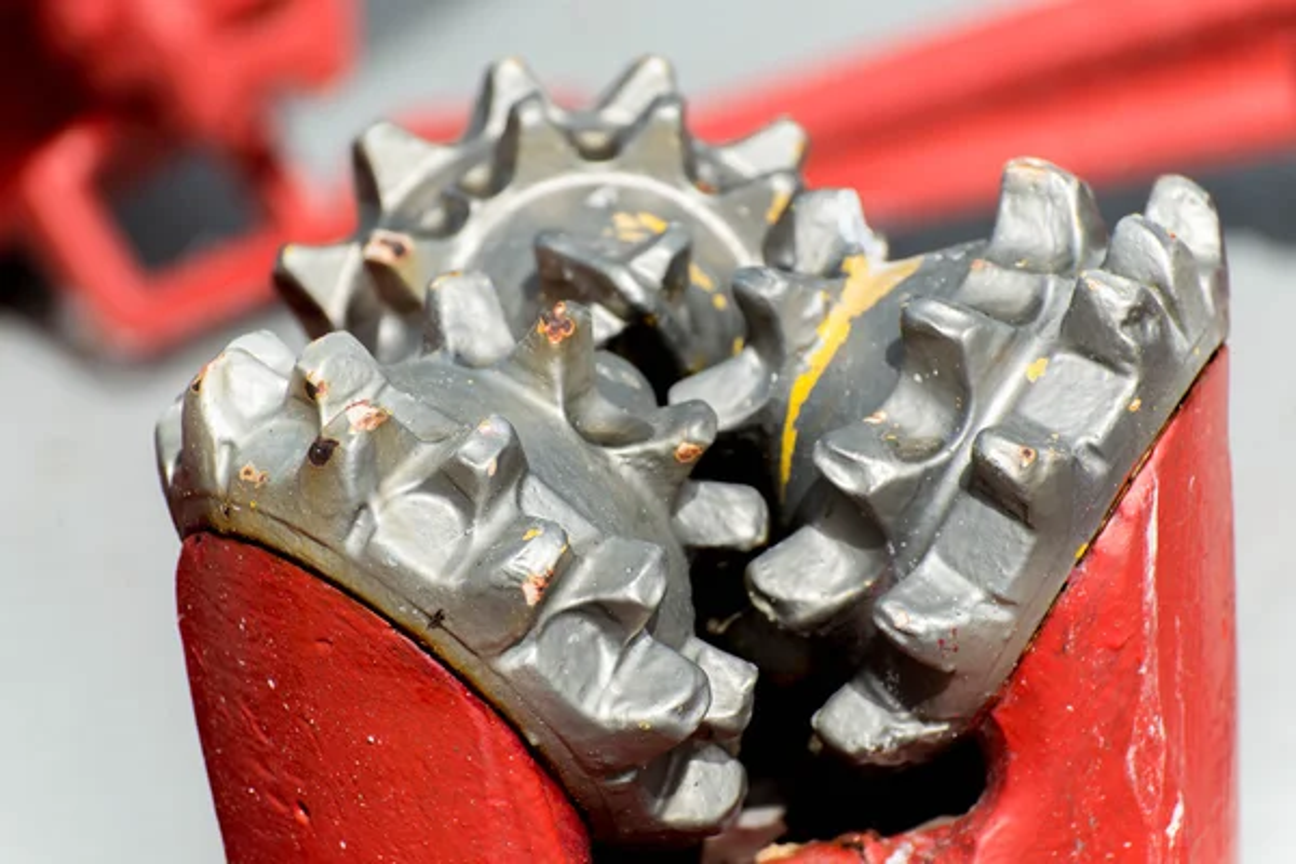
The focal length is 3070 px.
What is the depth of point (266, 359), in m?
0.545
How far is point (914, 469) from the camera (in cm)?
53.3
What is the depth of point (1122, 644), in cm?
54.1
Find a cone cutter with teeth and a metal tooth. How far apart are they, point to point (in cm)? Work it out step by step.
Cone cutter with teeth: pixel (500, 538), depth ≈ 51.0 cm
Metal tooth: pixel (227, 409), depth ≈ 53.1 cm
Offset across the image ≈ 5.3 cm
Depth offset = 53.1 - 51.0 = 2.1 cm
Straight-line distance = sqrt(offset across the image^2 + depth offset^2) = sqrt(5.3^2 + 2.1^2) = 5.7 cm
